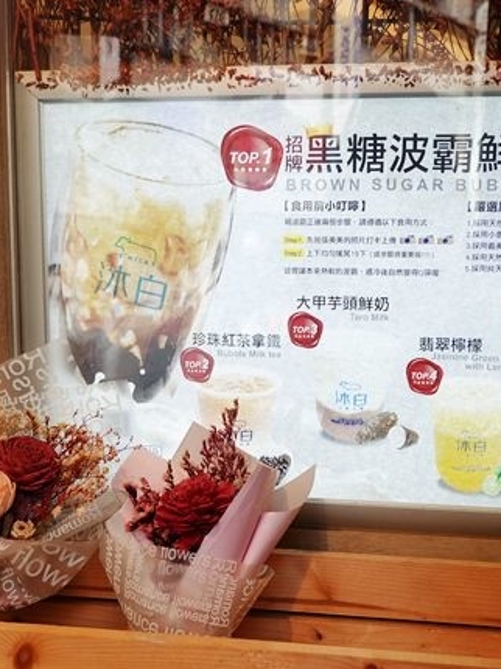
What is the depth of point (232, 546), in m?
0.475
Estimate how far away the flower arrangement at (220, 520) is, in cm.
54.5
